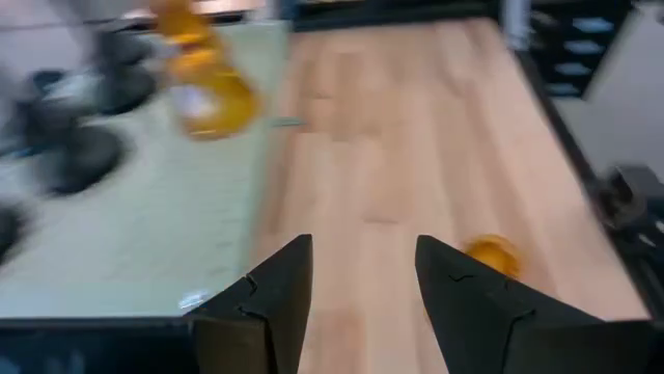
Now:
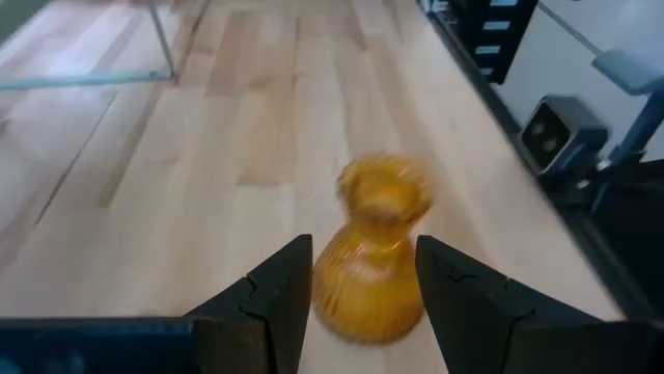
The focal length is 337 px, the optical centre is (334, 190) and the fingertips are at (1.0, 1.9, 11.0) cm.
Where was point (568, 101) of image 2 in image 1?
[636, 171]
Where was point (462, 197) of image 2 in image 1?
[540, 244]
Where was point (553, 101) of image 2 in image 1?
[625, 171]
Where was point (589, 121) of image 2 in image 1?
[653, 189]
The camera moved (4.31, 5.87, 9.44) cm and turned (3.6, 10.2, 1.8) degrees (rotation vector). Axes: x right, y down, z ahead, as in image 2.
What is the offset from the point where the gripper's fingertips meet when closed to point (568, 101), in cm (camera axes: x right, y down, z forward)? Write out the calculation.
In image 1: (636, 171)
Lens distortion: small
Without the rotation = (636, 171) rotated by (-3.6, -10.2, -1.8) degrees = (541, 186)
Shift in y = 186 - 101 = 85 px
Pixels from centre = 186 - 190 = -4 px
Depth = (focal length · move down - pixels from centre · move ahead) / shift = (337 · 5.87 - (-4) · 9.44) / 85 = (1978.19 - (-37.76)) / 85 = 2015.95 / 85 = 23.7 cm
Right of the camera ≈ 16.6 cm
Down from the camera ≈ -6.4 cm
Offset = (right, down, depth) - fingertips = (16.6, -6.4, 23.7) - (1.0, 1.9, 11.0) = (15.6, -8.3, 12.7) cm
Would the fingertips close on that exact spot? no
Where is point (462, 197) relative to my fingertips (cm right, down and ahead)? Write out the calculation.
In image 1: (540, 244)
Lens distortion: small
Without the rotation = (540, 244) rotated by (-3.6, -10.2, -1.8) degrees = (468, 255)
Shift in y = 255 - 197 = 58 px
Pixels from centre = 255 - 190 = 65 px
Depth = (focal length · move down - pixels from centre · move ahead) / shift = (337 · 5.87 - 65 · 9.44) / 58 = (1978.19 - 613.6) / 58 = 1364.59 / 58 = 23.5 cm
Right of the camera = (x - centre x) · depth / focal length = (462 - 334) · 23.5 / 337 = 8.9 cm
Down from the camera = (y - centre y) · depth / focal length = (197 - 190) · 23.5 / 337 = 0.5 cm
Offset = (right, down, depth) - fingertips = (8.9, 0.5, 23.5) - (1.0, 1.9, 11.0) = (7.9, -1.4, 12.5) cm
Would the fingertips close on that exact spot? no
